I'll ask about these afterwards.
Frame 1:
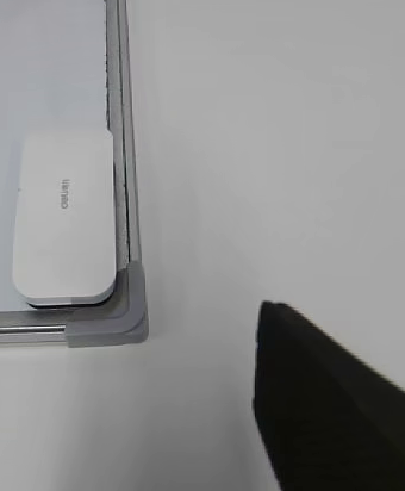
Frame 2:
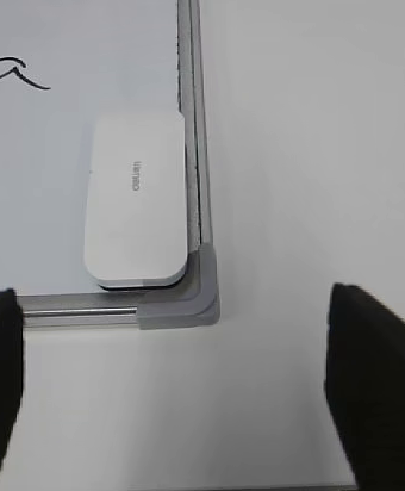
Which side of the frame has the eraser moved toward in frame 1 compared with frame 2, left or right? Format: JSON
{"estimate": "left"}
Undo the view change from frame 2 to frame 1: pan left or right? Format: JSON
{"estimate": "left"}
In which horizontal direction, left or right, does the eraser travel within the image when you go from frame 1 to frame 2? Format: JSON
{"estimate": "right"}
